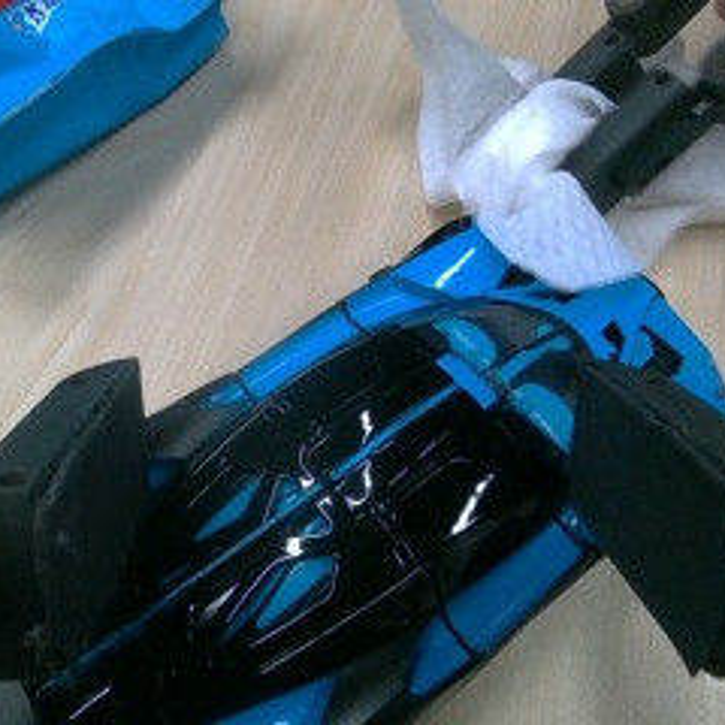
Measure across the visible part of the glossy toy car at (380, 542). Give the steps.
Actual size: about 5.4 cm
Edges: (260, 357), (464, 672)
Apparent size = sqrt((464 - 260)^2 + (672 - 357)^2) = 375 px
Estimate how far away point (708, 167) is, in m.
0.16
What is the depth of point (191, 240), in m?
0.17
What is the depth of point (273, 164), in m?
0.18
